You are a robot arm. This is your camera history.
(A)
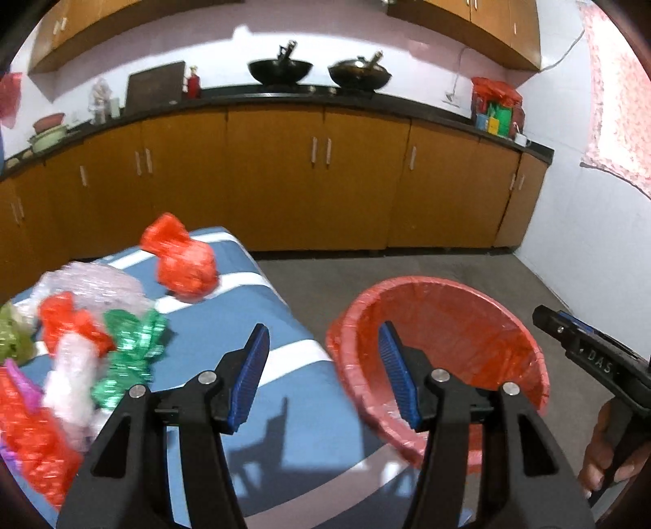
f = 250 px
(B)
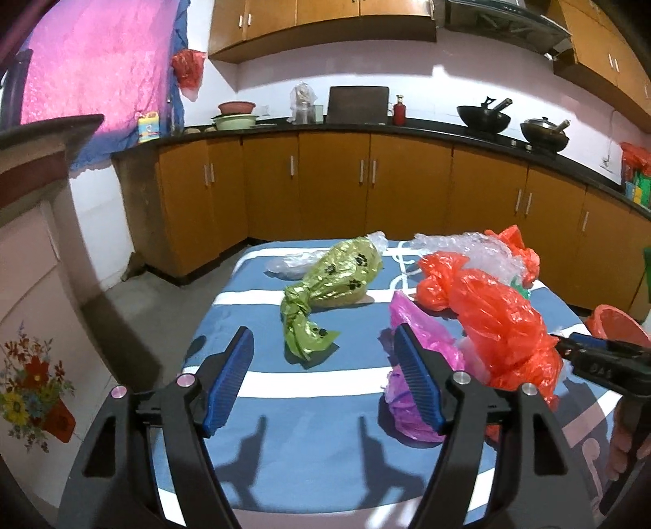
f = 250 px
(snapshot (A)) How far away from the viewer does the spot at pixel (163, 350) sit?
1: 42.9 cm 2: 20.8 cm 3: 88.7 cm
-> 2
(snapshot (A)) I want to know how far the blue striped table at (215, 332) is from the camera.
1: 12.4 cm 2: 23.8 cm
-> 2
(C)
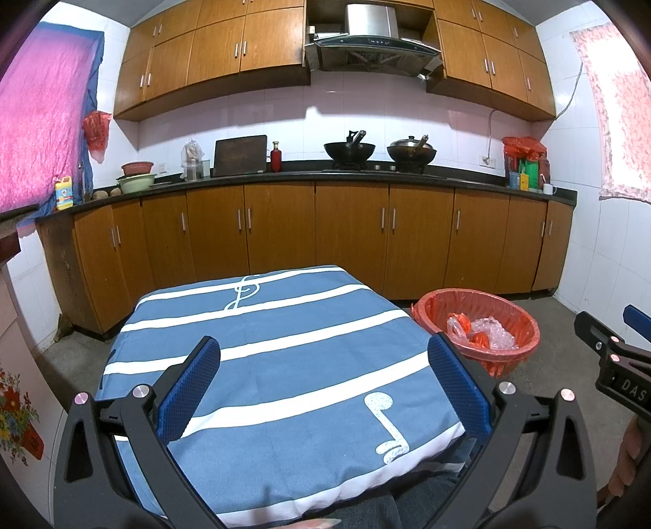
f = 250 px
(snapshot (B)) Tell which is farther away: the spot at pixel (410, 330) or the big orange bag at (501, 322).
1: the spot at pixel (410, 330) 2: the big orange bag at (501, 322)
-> 2
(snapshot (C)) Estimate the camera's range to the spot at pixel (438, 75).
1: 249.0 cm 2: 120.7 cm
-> 2
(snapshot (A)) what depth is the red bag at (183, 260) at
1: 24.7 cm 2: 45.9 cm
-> 1
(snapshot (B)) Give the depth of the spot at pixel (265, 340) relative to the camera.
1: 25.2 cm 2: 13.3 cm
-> 1
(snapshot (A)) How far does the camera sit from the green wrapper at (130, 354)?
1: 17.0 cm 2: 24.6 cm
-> 1
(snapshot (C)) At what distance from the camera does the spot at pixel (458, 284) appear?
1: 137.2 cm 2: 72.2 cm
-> 1
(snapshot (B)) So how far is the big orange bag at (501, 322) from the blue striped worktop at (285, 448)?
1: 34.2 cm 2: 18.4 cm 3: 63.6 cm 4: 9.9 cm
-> 2
